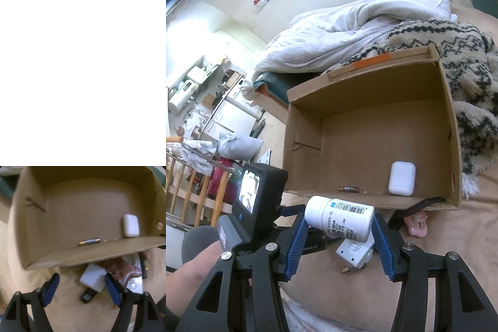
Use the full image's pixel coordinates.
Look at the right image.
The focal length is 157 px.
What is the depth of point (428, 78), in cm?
16.7
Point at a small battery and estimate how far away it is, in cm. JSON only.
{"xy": [349, 189], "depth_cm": 30.4}
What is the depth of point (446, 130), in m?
0.209
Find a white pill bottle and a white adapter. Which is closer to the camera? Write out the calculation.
White pill bottle: pixel (339, 220), depth ≈ 9.9 cm
White adapter: pixel (354, 254), depth ≈ 21.0 cm
Comparison: 9.9 < 21.0
Answer: white pill bottle
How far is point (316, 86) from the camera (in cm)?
35.1
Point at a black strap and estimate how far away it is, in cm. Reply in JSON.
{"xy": [421, 204], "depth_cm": 15.1}
